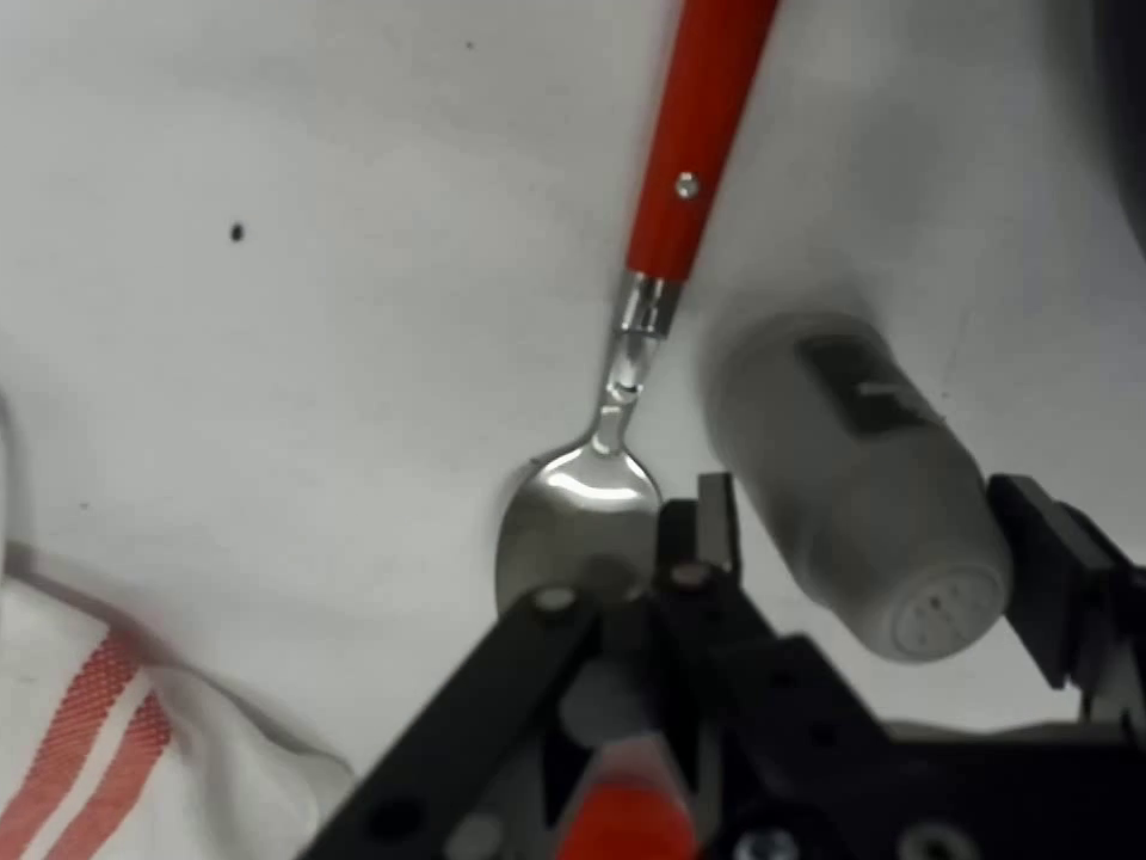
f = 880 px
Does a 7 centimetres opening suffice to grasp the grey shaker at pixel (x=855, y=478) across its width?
yep
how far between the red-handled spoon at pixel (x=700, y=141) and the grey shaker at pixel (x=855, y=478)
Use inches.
2.7 inches
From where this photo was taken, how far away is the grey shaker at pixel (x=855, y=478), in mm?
152 millimetres
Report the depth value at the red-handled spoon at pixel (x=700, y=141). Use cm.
16.3 centimetres
